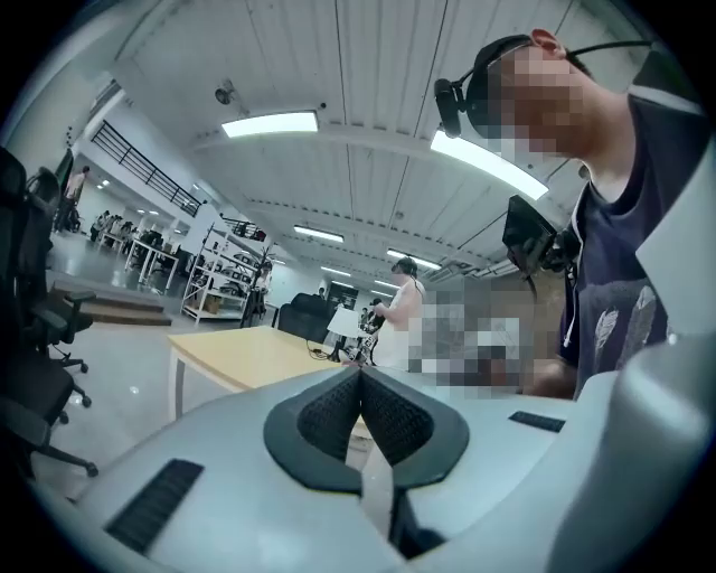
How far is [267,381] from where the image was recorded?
1.825 feet

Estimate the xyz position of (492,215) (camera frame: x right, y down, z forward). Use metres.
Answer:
(1.968, -1.010, 1.981)

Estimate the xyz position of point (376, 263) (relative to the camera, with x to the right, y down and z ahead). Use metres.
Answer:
(0.517, -0.582, 4.618)

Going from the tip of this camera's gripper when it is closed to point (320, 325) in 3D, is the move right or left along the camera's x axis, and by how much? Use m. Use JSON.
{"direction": "left", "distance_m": 0.359}

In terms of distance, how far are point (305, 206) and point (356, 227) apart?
1.140 meters

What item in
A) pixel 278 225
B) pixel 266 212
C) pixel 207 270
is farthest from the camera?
pixel 278 225

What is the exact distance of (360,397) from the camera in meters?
0.097

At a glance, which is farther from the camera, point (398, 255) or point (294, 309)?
point (398, 255)

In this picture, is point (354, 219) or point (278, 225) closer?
point (354, 219)

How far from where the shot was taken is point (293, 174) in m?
2.333

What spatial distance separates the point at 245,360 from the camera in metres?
0.641

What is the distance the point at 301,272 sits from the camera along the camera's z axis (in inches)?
192.50

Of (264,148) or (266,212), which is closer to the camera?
(264,148)

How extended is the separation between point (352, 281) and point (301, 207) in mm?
2389

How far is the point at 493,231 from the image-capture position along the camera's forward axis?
7.452 feet

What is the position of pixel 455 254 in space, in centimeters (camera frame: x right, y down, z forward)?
(202.7, -62.1, 318.6)

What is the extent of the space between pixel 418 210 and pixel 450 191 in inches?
24.97

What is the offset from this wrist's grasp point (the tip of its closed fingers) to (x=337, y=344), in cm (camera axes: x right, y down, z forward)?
(-14.9, 35.9, 101.8)

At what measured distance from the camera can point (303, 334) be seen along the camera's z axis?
4.887 feet

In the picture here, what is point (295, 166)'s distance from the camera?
2161 mm

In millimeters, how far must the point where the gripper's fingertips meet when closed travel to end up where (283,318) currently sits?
1585

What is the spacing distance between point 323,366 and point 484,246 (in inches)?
135.59

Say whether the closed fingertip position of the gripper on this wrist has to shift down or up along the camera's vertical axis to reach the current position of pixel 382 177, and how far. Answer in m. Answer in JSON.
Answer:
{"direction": "up", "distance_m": 1.505}

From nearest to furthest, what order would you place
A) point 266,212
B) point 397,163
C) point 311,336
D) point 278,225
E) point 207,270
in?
point 311,336, point 397,163, point 207,270, point 266,212, point 278,225

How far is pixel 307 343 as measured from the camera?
1.332m

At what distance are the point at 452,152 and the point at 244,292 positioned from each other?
4.649 metres

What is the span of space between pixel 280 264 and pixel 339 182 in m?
3.456
